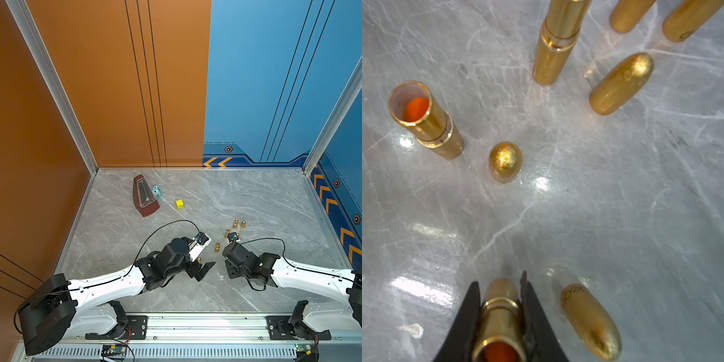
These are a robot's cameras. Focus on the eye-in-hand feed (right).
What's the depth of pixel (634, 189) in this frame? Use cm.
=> 14.5
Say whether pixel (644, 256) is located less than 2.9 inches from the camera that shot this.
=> No
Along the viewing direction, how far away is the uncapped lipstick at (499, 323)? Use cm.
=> 7.0
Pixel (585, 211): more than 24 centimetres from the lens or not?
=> No
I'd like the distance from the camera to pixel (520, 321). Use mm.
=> 78
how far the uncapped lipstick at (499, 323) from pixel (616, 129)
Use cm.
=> 12.5
